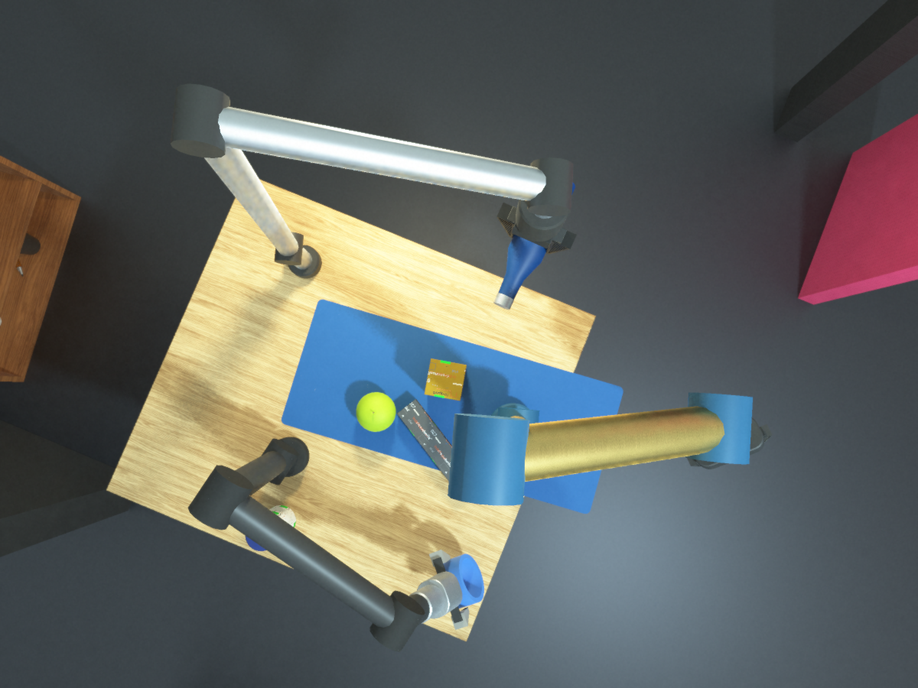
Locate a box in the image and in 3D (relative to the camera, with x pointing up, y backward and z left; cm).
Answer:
[428, 435], at (-19.0, -142.4, 6.5)

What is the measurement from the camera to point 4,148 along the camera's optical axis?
7.547 feet

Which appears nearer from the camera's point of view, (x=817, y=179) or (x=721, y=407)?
(x=721, y=407)

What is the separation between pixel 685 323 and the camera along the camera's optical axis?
2265 mm

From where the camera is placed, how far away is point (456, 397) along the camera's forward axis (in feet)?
4.393

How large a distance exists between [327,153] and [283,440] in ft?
2.764

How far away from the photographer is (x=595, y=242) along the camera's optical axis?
2.283 m

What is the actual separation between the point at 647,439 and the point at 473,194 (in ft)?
5.291

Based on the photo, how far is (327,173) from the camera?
2297 mm

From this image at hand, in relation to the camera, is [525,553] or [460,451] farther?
[525,553]

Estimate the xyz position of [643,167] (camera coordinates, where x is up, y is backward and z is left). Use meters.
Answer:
(0.594, -2.301, -0.622)

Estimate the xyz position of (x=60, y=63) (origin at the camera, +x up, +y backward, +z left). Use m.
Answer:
(0.952, -2.321, 1.352)

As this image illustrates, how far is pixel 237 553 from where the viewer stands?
7.251 feet

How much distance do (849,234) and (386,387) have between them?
154.9 centimetres

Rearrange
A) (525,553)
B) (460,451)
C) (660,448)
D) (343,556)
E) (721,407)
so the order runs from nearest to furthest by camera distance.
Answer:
1. (460,451)
2. (660,448)
3. (721,407)
4. (343,556)
5. (525,553)

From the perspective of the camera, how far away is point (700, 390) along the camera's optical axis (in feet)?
7.382

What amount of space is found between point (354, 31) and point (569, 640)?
2143 millimetres

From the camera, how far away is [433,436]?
1.423m
